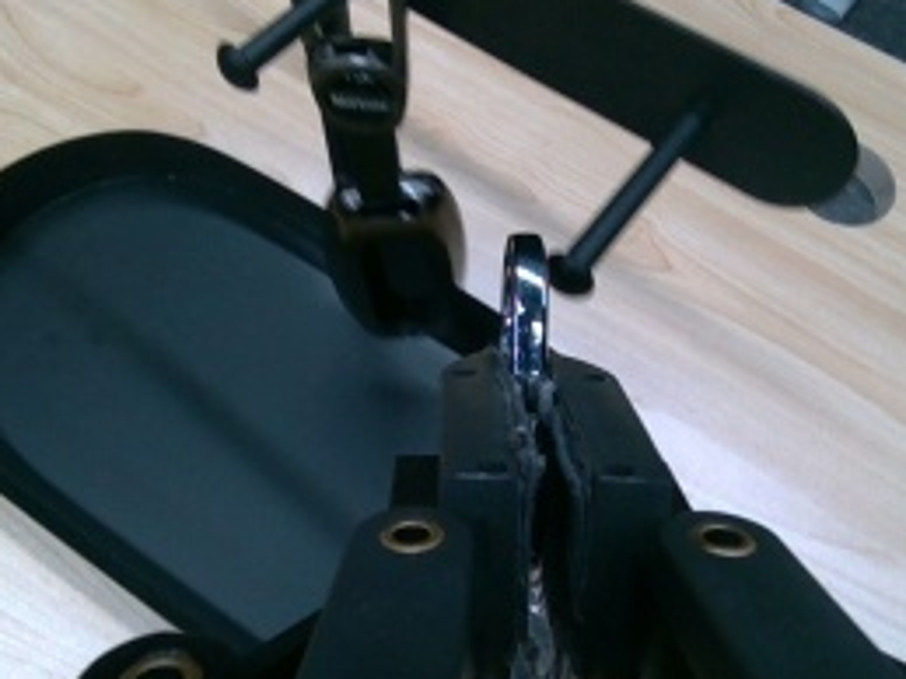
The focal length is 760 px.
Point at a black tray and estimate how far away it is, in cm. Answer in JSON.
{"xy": [148, 379], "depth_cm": 30.4}
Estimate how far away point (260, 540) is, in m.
0.284
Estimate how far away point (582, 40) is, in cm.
13.2
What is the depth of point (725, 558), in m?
0.070
